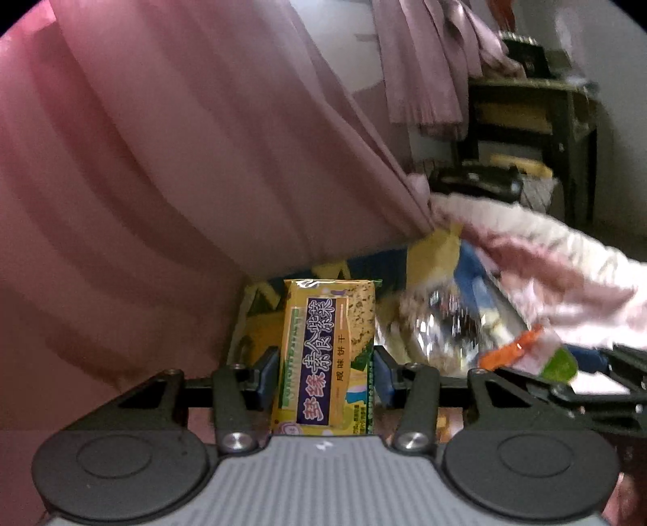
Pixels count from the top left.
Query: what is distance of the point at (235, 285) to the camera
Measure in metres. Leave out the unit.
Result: 0.469
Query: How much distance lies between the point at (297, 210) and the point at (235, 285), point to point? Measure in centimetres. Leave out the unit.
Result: 15.6
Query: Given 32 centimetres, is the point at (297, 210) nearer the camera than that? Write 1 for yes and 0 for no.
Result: 0
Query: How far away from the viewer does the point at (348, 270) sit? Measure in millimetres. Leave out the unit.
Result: 468
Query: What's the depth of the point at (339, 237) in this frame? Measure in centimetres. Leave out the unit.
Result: 47.2
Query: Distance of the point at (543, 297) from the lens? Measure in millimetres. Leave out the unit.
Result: 322
